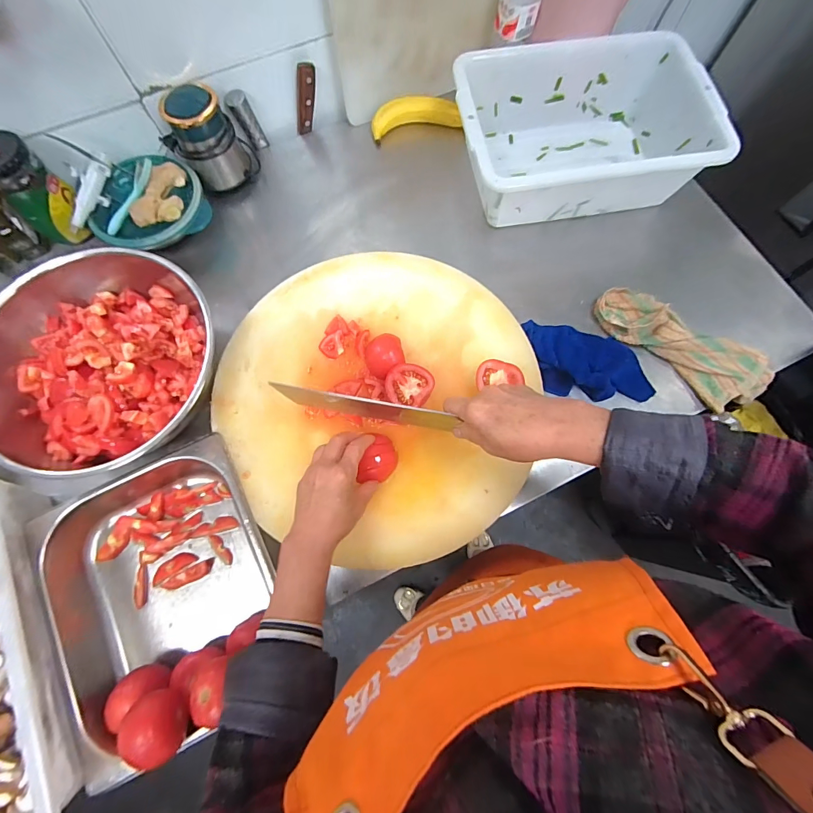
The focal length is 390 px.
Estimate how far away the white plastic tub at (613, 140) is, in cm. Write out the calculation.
Edges: (466, 146), (728, 112)
True span ≈ 45.1 cm
Apparent span = √((728 − 466)² + (146 − 112)²) = 264 px
Distance from the camera = focal length × true span / apparent span = 390 × 45.1 / 264 = 66.6 cm
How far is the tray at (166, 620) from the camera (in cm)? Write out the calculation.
Edges: (34, 539), (135, 777)
True span ≈ 33.6 cm
Apparent span = √((135 − 34)² + (777 − 539)²) = 259 px
Distance from the camera = focal length × true span / apparent span = 390 × 33.6 / 259 = 50.6 cm
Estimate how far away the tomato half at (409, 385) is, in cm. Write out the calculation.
Edges: (384, 385), (434, 385)
True span ≈ 6.8 cm
Apparent span = 434 − 384 = 50 px
Distance from the camera = focal length × true span / apparent span = 390 × 6.8 / 50 = 53.0 cm
